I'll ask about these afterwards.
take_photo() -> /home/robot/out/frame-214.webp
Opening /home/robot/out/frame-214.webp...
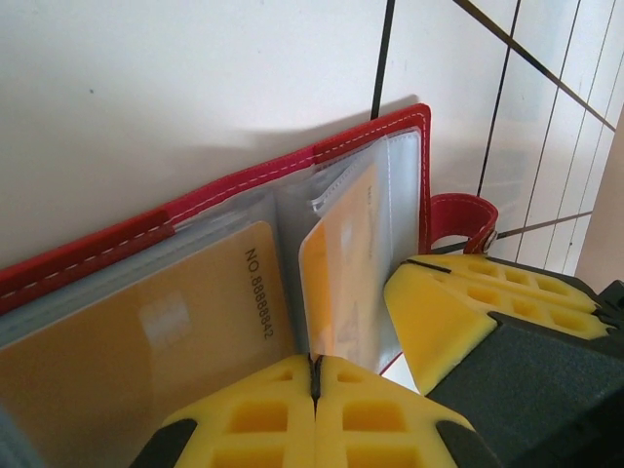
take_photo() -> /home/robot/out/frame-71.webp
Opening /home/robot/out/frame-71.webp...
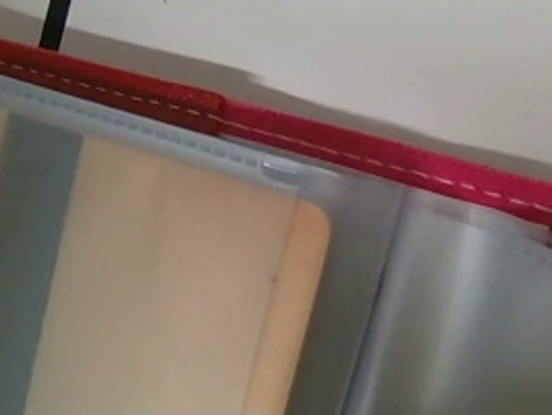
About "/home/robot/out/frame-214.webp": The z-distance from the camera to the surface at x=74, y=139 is 65 millimeters.
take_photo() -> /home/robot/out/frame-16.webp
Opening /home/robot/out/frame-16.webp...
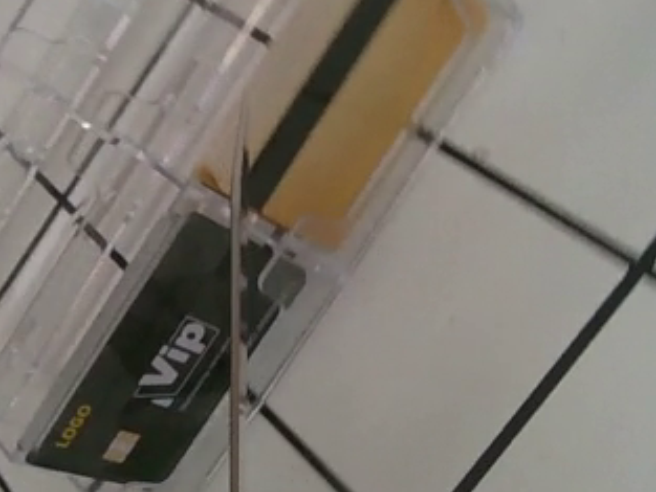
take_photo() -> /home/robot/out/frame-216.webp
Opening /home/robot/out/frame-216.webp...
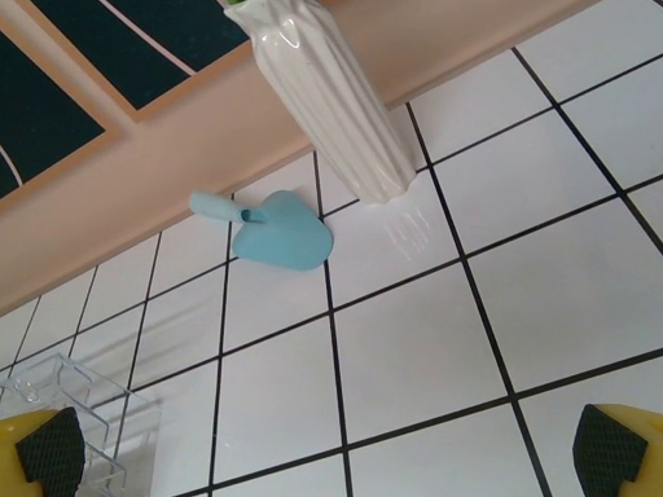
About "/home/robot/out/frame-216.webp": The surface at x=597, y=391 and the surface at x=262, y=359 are 218 millimeters apart.
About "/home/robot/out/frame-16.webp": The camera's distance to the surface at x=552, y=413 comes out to 224 millimeters.
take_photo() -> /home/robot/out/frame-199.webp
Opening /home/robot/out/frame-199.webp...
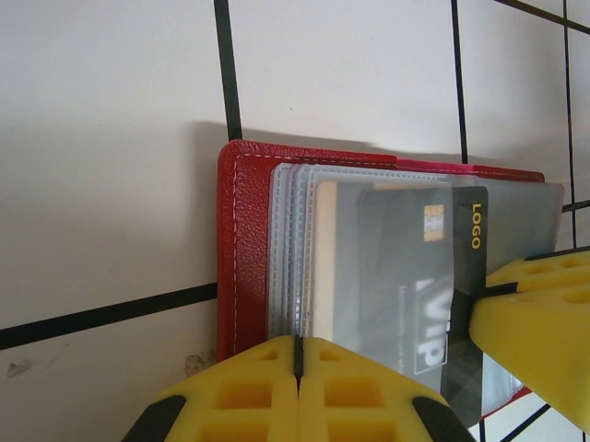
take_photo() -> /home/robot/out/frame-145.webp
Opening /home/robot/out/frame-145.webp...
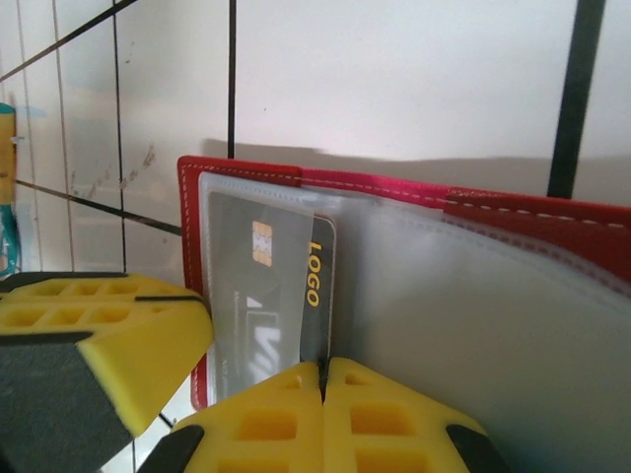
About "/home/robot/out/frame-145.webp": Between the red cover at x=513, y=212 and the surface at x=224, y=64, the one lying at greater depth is the surface at x=224, y=64.
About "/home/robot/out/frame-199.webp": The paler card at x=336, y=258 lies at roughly 93 millimeters from the camera.
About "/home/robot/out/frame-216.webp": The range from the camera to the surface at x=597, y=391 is 251 millimeters.
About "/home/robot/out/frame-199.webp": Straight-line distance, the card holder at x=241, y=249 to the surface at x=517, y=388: 133 millimeters.
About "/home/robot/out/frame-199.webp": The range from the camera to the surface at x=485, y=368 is 130 millimeters.
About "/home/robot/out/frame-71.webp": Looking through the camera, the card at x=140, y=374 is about 104 millimeters away.
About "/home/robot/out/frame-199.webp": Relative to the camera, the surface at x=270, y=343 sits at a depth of 85 millimeters.
